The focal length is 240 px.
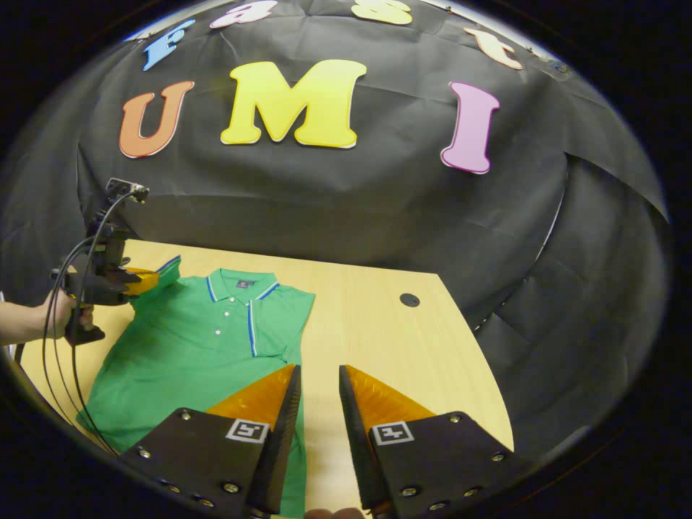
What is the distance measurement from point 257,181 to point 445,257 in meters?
0.611

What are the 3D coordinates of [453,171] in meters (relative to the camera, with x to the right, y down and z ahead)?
(0.293, -0.266, 0.537)

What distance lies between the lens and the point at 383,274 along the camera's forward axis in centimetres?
67.8

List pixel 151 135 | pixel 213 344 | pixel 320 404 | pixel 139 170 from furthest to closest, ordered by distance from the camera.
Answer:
pixel 139 170, pixel 151 135, pixel 213 344, pixel 320 404

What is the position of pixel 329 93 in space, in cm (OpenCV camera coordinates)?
(-2.7, -47.2, 43.6)

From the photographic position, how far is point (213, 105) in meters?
0.421

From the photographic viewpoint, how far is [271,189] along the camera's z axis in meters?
0.563

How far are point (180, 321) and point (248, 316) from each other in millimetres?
145

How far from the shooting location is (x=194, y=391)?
0.241 metres

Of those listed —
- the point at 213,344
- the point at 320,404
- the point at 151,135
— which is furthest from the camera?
the point at 151,135

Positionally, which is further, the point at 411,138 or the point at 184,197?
the point at 184,197

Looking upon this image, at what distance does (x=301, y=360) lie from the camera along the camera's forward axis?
356mm

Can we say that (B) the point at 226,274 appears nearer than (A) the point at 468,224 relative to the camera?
Yes

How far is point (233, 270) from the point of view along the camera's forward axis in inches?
21.77

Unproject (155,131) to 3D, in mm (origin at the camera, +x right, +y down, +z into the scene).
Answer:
(-552, -449, 405)

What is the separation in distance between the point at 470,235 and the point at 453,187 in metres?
0.185

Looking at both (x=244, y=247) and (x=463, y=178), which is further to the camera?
(x=244, y=247)

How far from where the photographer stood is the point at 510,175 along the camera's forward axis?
0.524 m

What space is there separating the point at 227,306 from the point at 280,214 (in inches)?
12.36

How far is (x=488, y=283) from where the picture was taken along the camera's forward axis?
74.2cm

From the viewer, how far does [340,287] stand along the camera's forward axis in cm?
57.9

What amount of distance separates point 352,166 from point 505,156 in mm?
466

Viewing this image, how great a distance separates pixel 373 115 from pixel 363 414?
62.2 cm
